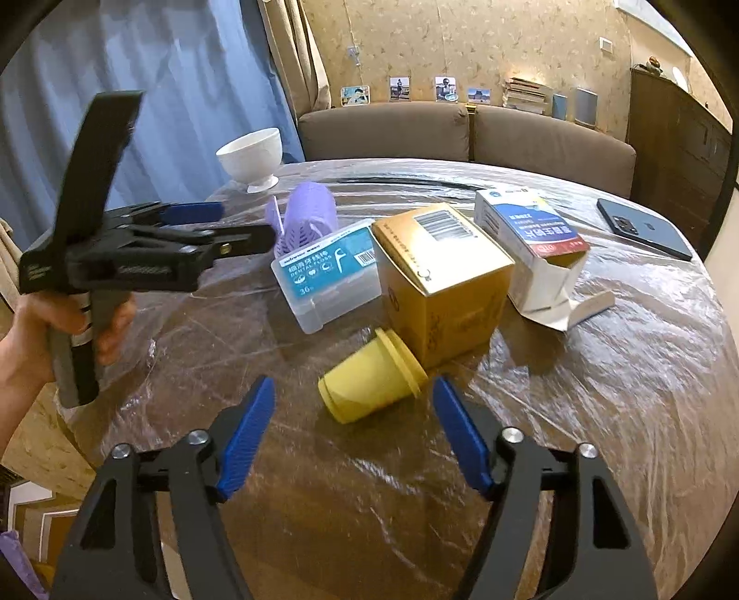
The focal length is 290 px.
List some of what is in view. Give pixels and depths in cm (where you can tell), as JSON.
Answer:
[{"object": "phone", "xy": [644, 233]}, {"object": "yellow cup", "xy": [372, 381], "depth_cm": 11.3}, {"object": "white medicine box", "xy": [531, 243], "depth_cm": 12.5}, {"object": "table", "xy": [600, 392]}, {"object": "white bowl", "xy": [251, 157], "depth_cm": 27.2}, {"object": "tan carton", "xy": [441, 277], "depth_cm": 10.4}]

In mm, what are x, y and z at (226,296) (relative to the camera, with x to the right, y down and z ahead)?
(-103, -13, 206)

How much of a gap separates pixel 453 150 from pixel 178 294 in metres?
1.395

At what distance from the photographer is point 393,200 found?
9.90 inches

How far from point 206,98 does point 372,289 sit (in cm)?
121.0

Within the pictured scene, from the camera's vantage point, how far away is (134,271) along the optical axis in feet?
0.309

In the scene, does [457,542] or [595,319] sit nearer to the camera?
[457,542]

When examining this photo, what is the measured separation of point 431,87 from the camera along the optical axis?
1.168 meters

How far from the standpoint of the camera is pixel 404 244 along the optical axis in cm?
11.9

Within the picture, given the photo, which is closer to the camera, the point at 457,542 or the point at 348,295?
the point at 457,542

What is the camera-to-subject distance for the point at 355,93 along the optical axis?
4.286ft

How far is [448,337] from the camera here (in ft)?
0.401

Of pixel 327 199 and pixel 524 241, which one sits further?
pixel 327 199

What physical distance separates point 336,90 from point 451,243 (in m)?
1.787

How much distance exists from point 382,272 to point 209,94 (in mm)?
1239

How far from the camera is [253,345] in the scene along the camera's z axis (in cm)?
17.1

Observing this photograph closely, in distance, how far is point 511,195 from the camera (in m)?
0.156

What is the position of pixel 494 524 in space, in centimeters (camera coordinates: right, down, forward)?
(2.9, 4.5, 4.3)
